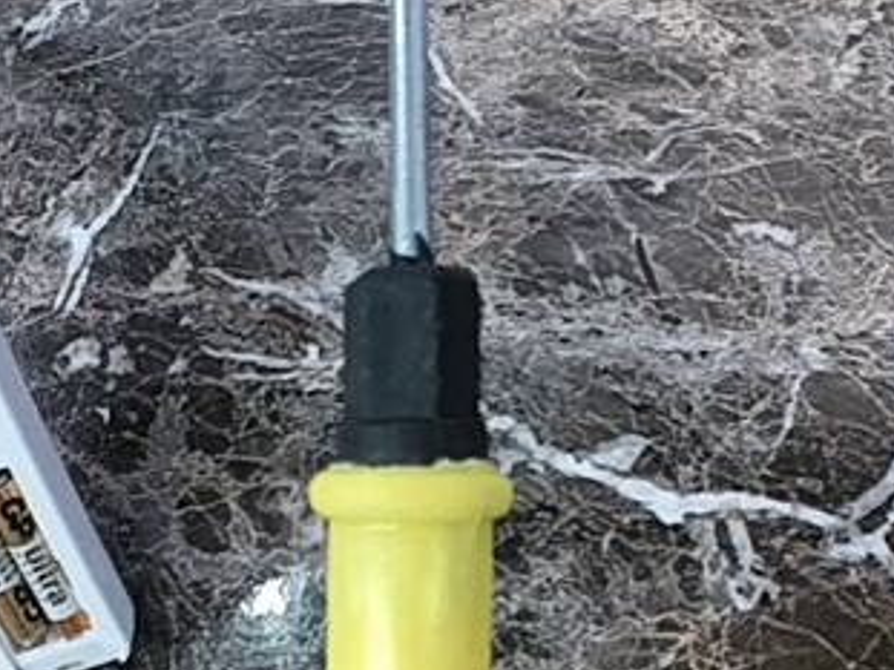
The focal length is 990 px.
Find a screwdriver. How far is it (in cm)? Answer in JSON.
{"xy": [409, 498], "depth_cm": 8.3}
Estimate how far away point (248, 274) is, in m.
0.27
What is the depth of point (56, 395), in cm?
27.5
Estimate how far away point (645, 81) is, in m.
0.26
